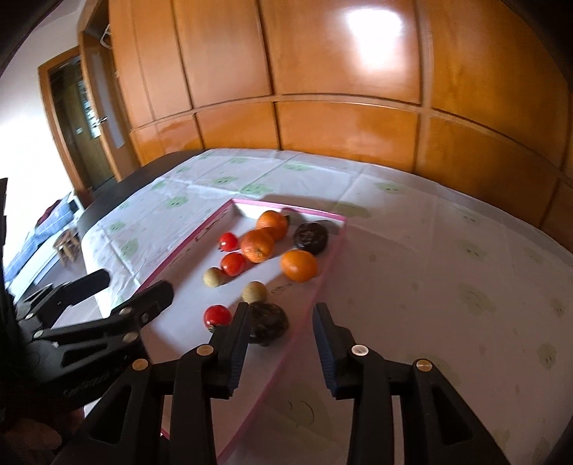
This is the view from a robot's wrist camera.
Which one is more distant from the lens: the surface at column 182, row 170 or the dark brown fruit at column 269, row 324? Answer in a sentence.
Answer: I think the surface at column 182, row 170.
Distance from camera to the surface at column 318, row 122: does it exceed 200mm? Yes or no?
Answer: Yes.
What distance is there between the dark brown fruit at column 269, row 324 and the surface at column 355, row 91? Tell me briefly.
Answer: Close to 486mm.
Can you tell how far the surface at column 355, row 91 is from the camera? Tell me briefly.
Answer: Approximately 370mm.
